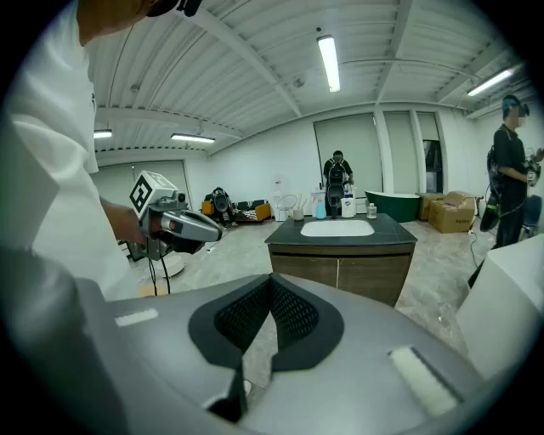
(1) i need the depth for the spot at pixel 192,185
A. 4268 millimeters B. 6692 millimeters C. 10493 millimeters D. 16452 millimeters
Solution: A
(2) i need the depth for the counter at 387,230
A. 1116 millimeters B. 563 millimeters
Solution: B
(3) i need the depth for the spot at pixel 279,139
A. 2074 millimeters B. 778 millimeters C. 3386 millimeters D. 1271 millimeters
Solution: C
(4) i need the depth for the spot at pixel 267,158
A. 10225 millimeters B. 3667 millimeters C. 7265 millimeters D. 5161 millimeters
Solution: B
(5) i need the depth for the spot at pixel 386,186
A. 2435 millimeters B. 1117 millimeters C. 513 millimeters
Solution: A
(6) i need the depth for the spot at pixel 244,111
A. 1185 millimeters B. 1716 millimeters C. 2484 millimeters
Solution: C
